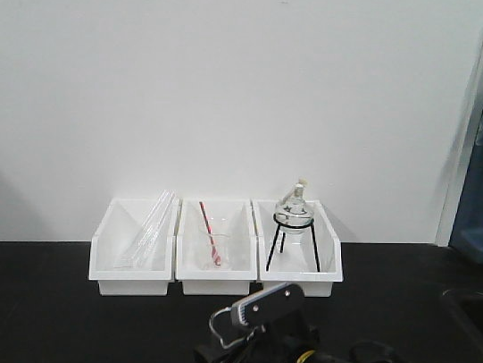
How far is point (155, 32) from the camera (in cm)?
86.8
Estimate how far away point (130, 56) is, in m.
0.889
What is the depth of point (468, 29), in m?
0.849
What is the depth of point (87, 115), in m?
0.935
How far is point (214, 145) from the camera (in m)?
0.961
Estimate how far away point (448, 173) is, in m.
0.983
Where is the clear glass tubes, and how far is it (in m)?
(152, 232), 1.003 m
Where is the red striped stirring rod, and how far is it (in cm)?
(217, 258), 96.0 cm
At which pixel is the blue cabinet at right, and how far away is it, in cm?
(475, 232), 99.9 cm
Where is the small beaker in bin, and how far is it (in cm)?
(206, 260), 96.9 cm
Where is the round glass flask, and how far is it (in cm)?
(292, 211), 89.8 cm
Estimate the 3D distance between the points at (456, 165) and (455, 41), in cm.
26.0
